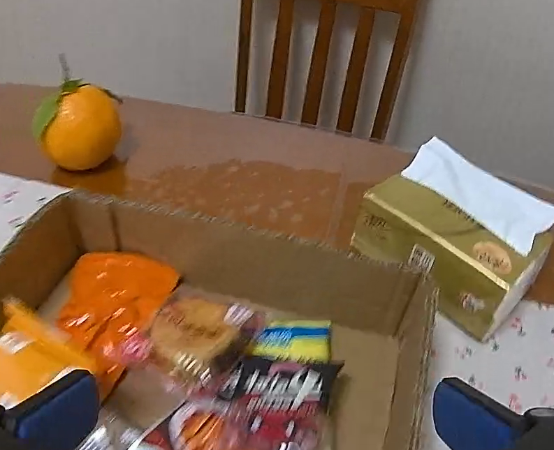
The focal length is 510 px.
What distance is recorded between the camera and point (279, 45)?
1.09m

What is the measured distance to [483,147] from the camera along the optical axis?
1.20 m

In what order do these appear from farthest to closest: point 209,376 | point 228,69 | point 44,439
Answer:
point 228,69 → point 209,376 → point 44,439

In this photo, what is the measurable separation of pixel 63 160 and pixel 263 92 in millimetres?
803

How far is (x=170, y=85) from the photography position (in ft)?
4.30

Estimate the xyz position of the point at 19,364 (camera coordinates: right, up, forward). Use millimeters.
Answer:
(-130, -69, 232)

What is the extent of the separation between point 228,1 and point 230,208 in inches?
33.55

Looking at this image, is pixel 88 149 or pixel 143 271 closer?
pixel 143 271

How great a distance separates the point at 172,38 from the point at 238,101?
0.26m

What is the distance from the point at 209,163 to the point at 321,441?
1.016 ft

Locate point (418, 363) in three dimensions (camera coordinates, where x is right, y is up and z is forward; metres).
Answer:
(0.075, -0.072, 0.259)

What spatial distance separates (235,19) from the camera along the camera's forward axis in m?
1.16

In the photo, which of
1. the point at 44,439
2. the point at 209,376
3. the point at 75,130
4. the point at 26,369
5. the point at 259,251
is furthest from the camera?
the point at 75,130

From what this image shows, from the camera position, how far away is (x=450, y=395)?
0.396 ft

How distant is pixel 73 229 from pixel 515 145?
43.80 inches

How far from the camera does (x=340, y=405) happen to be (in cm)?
30.1

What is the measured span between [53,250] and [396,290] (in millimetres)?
231

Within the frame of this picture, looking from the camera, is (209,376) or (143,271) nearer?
(209,376)

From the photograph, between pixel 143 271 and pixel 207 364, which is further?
pixel 143 271

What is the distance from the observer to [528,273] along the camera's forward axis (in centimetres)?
35.2

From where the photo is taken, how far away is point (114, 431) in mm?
253

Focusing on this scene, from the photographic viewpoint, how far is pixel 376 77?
1111 mm

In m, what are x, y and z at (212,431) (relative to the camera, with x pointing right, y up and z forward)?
(-0.034, -0.109, 0.259)
